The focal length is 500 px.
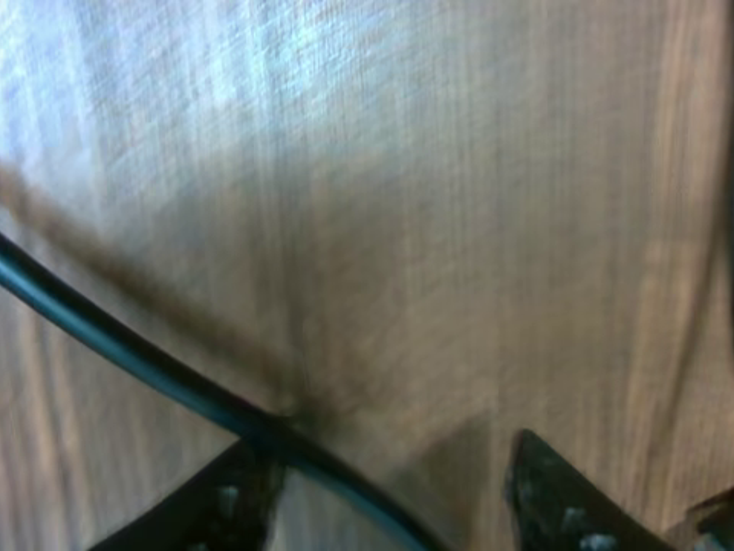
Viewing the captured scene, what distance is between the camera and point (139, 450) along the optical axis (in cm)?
10.0

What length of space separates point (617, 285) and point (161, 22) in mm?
107

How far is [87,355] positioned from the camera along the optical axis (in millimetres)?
95

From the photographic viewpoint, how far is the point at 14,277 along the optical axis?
86 millimetres

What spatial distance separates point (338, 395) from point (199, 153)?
0.179 ft

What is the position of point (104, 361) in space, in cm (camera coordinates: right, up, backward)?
(-4.9, -1.6, -9.5)

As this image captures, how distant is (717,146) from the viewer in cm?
11.1

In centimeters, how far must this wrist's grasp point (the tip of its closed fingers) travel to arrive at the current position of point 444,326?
2.8

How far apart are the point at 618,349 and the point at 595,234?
2.9cm

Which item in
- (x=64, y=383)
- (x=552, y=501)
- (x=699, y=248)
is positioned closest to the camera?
(x=552, y=501)

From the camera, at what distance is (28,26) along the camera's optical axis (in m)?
0.083

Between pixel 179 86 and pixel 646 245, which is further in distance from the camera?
pixel 646 245

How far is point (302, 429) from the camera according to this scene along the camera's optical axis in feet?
0.343

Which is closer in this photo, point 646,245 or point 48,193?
point 48,193

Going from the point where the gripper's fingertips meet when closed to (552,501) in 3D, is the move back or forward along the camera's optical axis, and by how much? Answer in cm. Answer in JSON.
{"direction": "back", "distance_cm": 2.5}

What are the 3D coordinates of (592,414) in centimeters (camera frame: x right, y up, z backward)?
(5.6, -3.4, -11.8)

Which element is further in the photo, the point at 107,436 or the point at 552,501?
the point at 107,436

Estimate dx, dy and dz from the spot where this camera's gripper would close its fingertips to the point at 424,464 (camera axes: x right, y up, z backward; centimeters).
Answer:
(0.7, -0.9, -1.7)

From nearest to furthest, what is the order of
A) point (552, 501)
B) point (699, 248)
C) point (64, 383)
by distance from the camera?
point (552, 501), point (64, 383), point (699, 248)

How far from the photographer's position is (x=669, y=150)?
0.356 feet

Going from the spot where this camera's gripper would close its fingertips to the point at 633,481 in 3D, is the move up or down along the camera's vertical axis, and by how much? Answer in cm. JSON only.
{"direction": "down", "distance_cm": 2.0}

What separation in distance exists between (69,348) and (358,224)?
0.058 m

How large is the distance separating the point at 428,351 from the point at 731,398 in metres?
0.088

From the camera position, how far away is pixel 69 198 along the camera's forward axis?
0.089 metres

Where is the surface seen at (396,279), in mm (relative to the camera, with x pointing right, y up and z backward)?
(6, -1, -103)

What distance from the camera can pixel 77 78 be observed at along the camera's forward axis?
3.38 inches
